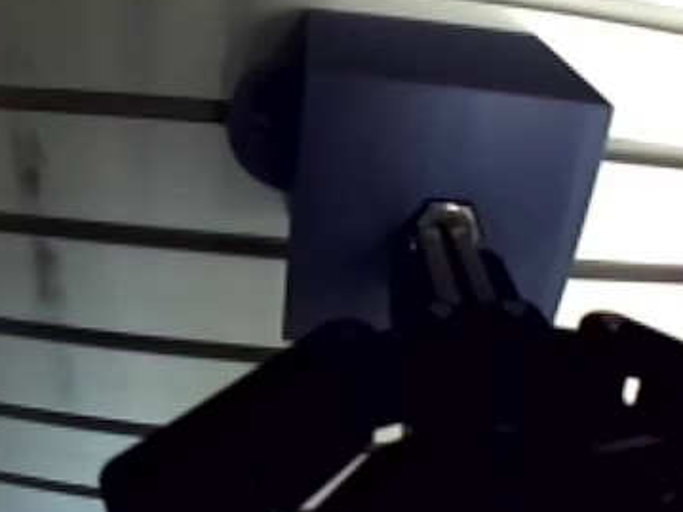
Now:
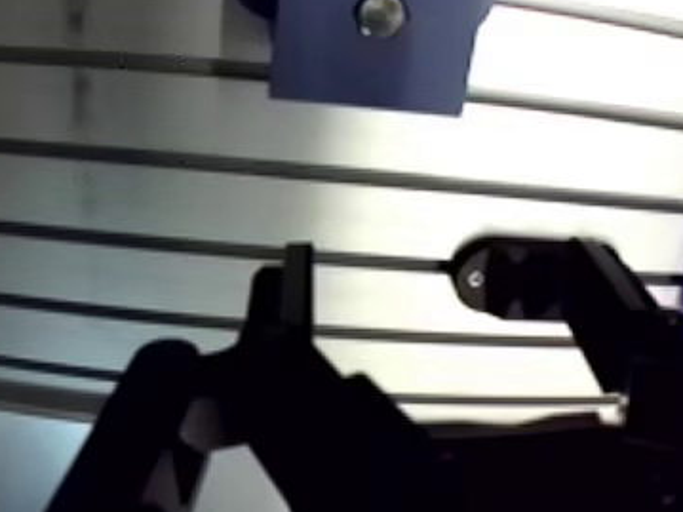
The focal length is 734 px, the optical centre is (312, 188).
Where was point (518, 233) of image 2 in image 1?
hidden
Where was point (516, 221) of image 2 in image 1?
hidden
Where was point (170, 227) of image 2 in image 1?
[166, 417]
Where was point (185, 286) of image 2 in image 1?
hidden
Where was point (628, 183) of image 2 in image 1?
out of view
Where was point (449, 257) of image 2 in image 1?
hidden
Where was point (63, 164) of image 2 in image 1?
[32, 344]
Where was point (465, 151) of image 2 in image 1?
hidden
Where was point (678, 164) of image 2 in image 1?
out of view
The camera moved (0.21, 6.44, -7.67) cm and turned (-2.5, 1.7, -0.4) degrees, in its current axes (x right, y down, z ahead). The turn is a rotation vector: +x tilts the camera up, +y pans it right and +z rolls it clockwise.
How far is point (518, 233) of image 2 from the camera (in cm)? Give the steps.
In image 1: hidden, so can't triangulate
Depth ≈ 38.5 cm
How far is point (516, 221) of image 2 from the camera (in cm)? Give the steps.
In image 1: hidden, so can't triangulate
Depth ≈ 38.2 cm
